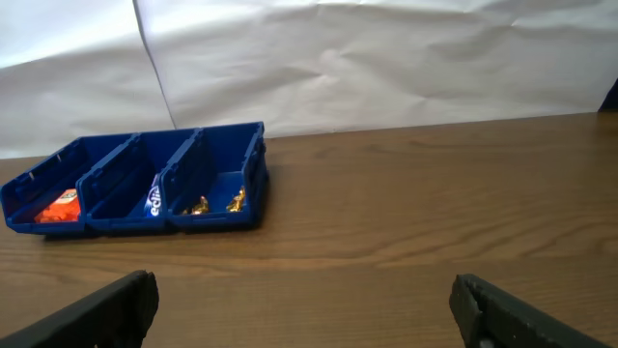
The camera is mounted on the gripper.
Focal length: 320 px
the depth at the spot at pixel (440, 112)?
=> approximately 57.9cm
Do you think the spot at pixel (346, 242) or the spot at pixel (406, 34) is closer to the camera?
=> the spot at pixel (346, 242)
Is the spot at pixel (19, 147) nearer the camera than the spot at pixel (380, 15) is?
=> no
